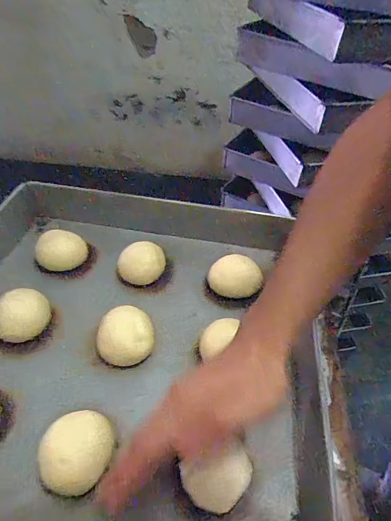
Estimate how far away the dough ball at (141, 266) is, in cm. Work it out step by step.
Endpoints: (116, 263), (166, 263)
Real span ≈ 6.8 cm
Span in pixels = 166 − 116 = 50 px
Focal length ≈ 370 px
Distance from the camera = focal length × real span / span in pixels = 370 × 6.8 / 50 = 50.3 cm
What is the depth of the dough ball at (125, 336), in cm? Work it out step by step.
Endpoints: (125, 305), (125, 367)
Real span ≈ 7.2 cm
Span in pixels = 367 − 305 = 62 px
Distance from the camera = focal length × real span / span in pixels = 370 × 7.2 / 62 = 43.0 cm
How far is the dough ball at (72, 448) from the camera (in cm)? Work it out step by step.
Endpoints: (77, 410), (77, 497)
Real span ≈ 7.5 cm
Span in pixels = 497 − 410 = 87 px
Distance from the camera = focal length × real span / span in pixels = 370 × 7.5 / 87 = 31.9 cm
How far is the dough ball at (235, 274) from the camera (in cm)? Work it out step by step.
Endpoints: (206, 277), (263, 277)
Real span ≈ 7.6 cm
Span in pixels = 263 − 206 = 57 px
Distance from the camera = focal length × real span / span in pixels = 370 × 7.6 / 57 = 49.3 cm
